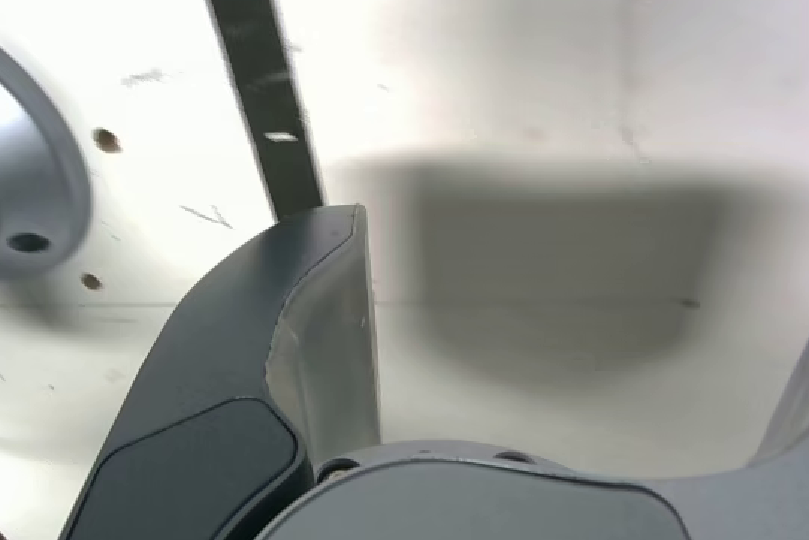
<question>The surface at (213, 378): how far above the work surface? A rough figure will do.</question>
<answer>11 centimetres</answer>
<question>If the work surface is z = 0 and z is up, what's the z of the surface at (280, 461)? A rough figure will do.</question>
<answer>13 centimetres</answer>
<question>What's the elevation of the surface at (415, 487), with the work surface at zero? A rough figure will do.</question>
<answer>13 centimetres</answer>
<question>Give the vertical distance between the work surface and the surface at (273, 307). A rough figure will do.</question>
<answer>10 centimetres</answer>
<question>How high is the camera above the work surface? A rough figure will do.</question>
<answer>16 centimetres</answer>
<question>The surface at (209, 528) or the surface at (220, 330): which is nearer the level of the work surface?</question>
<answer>the surface at (220, 330)</answer>
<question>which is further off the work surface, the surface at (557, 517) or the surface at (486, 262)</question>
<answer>the surface at (557, 517)</answer>
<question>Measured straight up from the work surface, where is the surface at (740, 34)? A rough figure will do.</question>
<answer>0 centimetres</answer>
